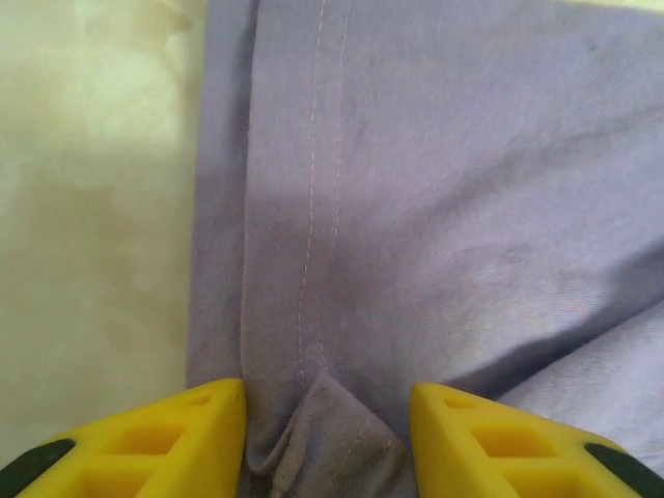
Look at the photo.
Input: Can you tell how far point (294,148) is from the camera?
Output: The camera is 10.0 cm from point (294,148).
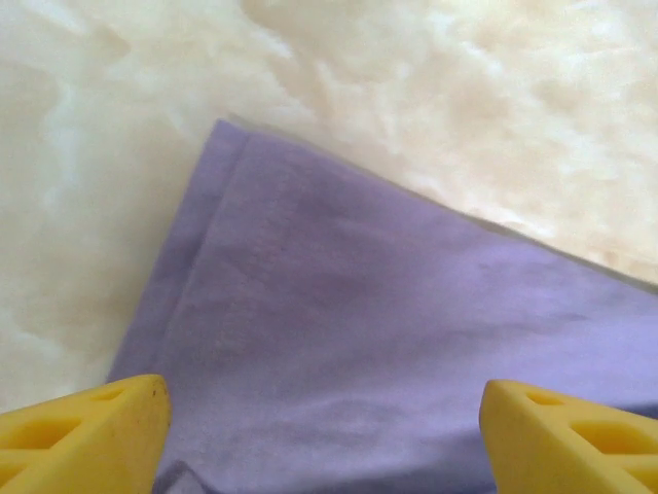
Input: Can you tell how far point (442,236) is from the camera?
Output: The camera is 15.6 cm from point (442,236).
